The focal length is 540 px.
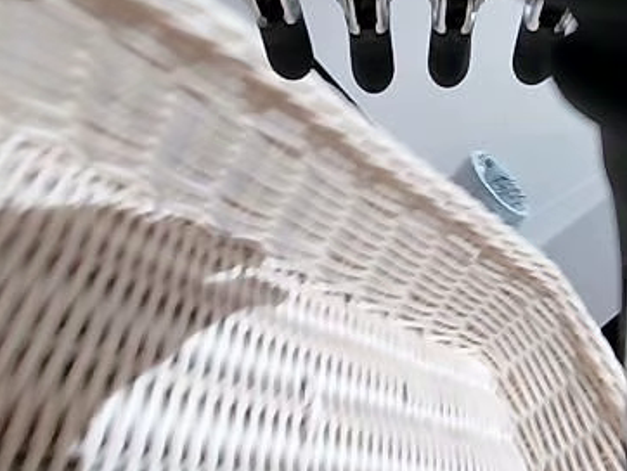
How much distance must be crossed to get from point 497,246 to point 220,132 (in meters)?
0.16

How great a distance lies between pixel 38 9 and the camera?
0.560 ft

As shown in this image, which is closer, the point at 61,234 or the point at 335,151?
the point at 61,234

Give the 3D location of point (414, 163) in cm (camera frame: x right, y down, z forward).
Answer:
(4.6, -3.3, 24.2)

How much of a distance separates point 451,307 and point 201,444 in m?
0.17

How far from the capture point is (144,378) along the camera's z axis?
168mm

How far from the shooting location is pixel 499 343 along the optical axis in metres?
0.31

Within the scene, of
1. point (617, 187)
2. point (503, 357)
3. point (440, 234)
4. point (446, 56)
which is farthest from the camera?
point (503, 357)

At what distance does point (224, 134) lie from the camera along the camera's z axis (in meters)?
0.21

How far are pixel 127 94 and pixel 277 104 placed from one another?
0.05 m

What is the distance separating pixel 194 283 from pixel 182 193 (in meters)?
0.04

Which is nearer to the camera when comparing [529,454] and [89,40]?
[89,40]

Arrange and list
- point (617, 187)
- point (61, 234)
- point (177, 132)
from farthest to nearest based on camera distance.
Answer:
point (177, 132)
point (61, 234)
point (617, 187)

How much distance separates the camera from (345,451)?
20.5 cm

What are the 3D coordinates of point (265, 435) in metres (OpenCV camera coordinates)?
(-0.015, 0.067, 0.185)

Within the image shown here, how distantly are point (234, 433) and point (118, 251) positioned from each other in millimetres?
70

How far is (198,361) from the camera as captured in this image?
0.18m

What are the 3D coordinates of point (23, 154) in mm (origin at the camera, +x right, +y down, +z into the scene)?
(-89, -25, 182)

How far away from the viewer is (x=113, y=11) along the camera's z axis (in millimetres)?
176

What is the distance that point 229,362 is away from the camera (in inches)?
7.57

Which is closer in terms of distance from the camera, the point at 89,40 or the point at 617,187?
the point at 617,187

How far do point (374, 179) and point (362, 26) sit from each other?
9.5 centimetres

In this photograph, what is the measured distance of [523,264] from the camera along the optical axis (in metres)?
0.29
